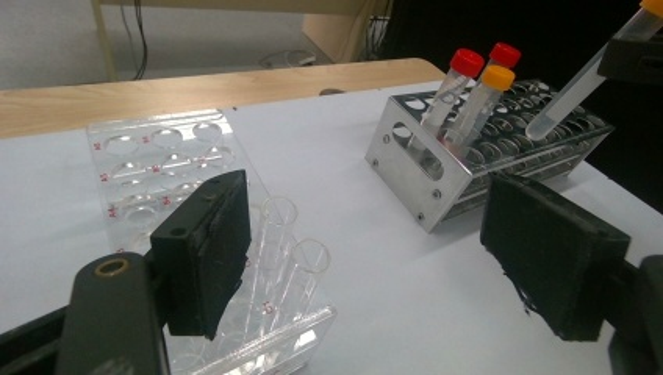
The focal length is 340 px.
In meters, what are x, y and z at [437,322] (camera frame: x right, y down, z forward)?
(0.075, 0.095, 0.236)

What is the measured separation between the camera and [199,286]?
66 millimetres

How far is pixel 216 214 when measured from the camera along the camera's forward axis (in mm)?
75

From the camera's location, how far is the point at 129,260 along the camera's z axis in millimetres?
64

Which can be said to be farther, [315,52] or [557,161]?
[315,52]

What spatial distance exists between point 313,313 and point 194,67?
1.743 m

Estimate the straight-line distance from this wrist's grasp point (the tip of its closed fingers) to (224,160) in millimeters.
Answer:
117

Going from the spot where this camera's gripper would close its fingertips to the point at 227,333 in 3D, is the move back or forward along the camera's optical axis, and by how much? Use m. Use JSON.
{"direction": "forward", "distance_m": 0.022}

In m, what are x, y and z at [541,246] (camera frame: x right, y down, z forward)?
(0.049, 0.014, 0.077)

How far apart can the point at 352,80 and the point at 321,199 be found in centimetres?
26.8

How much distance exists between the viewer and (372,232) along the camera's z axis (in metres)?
0.281

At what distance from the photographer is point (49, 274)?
200 millimetres

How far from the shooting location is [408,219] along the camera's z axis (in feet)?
0.983

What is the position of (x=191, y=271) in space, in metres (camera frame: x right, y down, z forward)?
(-0.026, 0.016, 0.064)

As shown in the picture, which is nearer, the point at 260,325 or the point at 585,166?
the point at 260,325

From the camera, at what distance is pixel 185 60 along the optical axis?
1661 mm

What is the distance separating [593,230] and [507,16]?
3.956 ft

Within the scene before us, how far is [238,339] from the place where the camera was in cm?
13.3

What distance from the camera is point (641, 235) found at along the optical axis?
0.364 meters

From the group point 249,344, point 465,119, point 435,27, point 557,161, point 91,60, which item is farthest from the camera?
point 91,60

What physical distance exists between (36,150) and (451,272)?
0.336 m

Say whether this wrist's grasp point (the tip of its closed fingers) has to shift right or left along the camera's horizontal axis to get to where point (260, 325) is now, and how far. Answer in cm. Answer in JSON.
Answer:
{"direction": "left", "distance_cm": 3.9}

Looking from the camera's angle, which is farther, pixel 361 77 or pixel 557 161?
pixel 361 77

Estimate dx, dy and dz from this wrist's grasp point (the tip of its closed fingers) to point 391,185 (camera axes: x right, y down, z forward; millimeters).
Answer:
(47, -8, 206)

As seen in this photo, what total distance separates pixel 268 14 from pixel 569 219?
8.466 ft

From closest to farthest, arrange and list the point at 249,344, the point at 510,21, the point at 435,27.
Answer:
the point at 249,344
the point at 510,21
the point at 435,27
